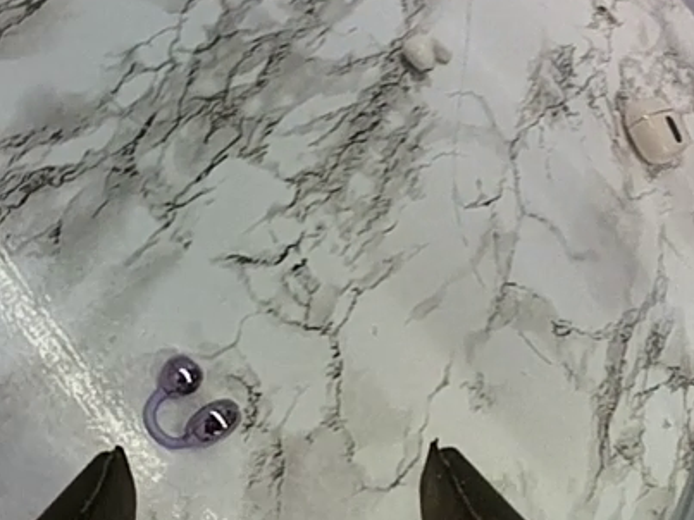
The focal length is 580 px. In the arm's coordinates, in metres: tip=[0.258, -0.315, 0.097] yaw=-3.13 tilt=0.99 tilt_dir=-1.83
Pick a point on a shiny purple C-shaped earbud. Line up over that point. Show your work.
Shiny purple C-shaped earbud: pixel (179, 377)
Where the gripper would land: (181, 477)
Gap right in the image ≈ -0.003 m
Gap up in the image ≈ 0.031 m
Image right, in the arm's axes = (cos(yaw), sin(yaw)) = (cos(-3.13), sin(-3.13)) = (-1.000, -0.012)
Image up, in the arm's axes = (-sin(yaw), cos(yaw)) = (0.012, -1.000)
Move = gap right * image right + gap up * image up = -0.003 * (-1.000, -0.012) + 0.031 * (0.012, -1.000) = (0.003, -0.031) m
Goal = tip + move = (0.258, -0.315) + (0.003, -0.031) = (0.261, -0.346) m
Distance to move = sqrt(0.003^2 + (-0.031)^2) = 0.031 m
Already lined up (within 0.02 m)? 0.031 >= 0.02, so no
